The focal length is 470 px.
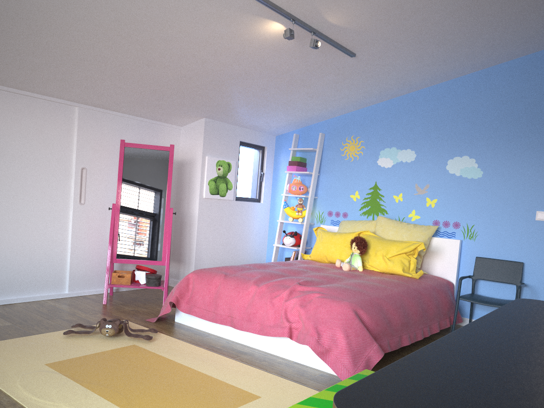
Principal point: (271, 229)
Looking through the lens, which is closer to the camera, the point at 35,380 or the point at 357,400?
the point at 357,400

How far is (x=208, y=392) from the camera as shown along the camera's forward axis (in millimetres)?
2444

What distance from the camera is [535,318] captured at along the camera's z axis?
4.30 feet

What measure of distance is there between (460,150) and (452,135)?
17cm

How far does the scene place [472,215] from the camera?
441 cm

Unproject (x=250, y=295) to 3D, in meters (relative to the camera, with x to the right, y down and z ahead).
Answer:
(-0.15, 0.46, 3.32)

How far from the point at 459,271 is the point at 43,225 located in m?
3.83

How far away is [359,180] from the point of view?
515cm

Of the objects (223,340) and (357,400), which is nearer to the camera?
(357,400)

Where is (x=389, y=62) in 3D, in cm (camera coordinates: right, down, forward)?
(100, -142, 400)

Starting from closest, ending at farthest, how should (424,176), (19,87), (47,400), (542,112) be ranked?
1. (47,400)
2. (19,87)
3. (542,112)
4. (424,176)

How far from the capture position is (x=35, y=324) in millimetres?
3411

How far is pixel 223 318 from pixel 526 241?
2746 mm

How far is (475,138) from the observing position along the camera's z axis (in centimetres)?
440

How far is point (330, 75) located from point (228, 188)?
176cm

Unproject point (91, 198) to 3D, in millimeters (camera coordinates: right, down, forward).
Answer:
(-1694, -295, 4406)

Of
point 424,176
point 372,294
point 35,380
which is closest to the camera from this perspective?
point 35,380

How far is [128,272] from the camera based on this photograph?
14.4 ft

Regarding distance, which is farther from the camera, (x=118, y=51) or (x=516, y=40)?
(x=516, y=40)

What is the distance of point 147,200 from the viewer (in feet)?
14.4

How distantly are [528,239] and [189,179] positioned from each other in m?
3.33

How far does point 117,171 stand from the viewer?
4592 mm

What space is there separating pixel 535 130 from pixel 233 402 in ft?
11.4
